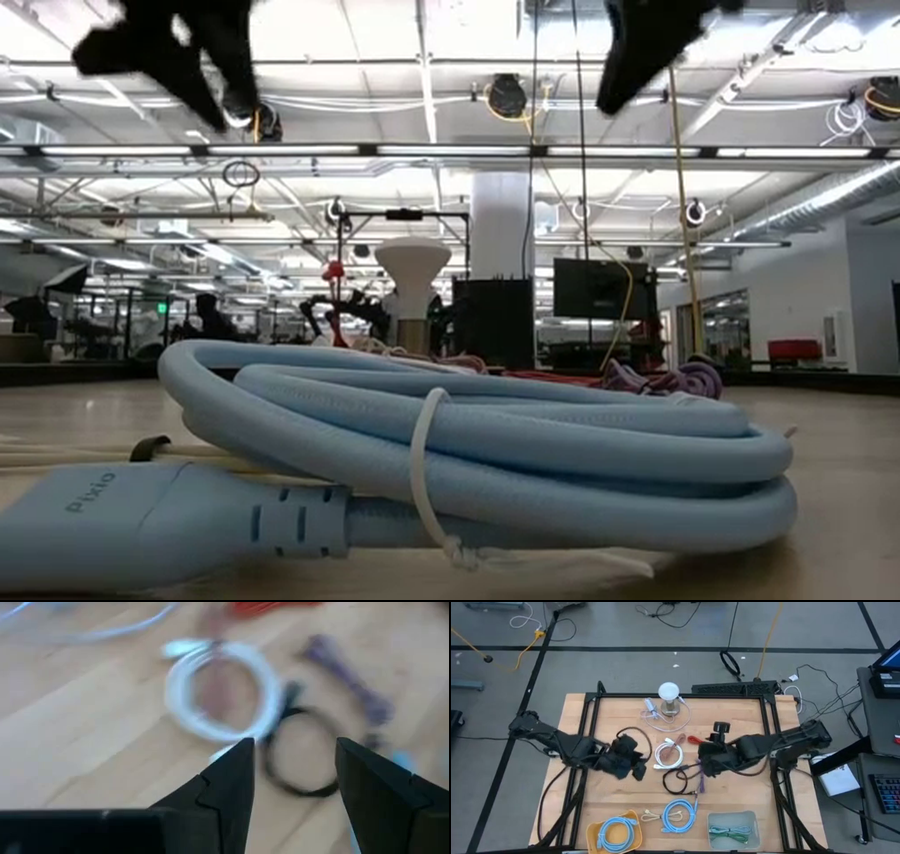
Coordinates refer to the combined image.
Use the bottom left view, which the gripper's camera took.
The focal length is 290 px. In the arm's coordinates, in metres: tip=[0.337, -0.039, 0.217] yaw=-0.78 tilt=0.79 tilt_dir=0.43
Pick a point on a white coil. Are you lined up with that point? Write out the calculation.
White coil: at (222, 694)
Where the gripper would land if lowered straight down: (206, 788)
Error right in the picture ≈ 0.011 m
Error up in the picture ≈ 0.112 m
Picture right, in the arm's axes = (cos(yaw), sin(yaw)) = (cos(-0.78), sin(-0.78)) = (0.711, -0.703)
Picture up, in the arm's axes = (-sin(yaw), cos(yaw)) = (0.703, 0.711)
Move = error right · picture right + error up · picture up = 0.011 · (0.711, -0.703) + 0.112 · (0.703, 0.711) = (0.087, 0.072) m
Target = tip + move = (0.337, -0.039) + (0.087, 0.072) = (0.424, 0.033) m
Length of the move = √(0.087² + 0.072²) = 0.113 m
Lined up (within 0.02 m)? 0.113 ≥ 0.02, so no
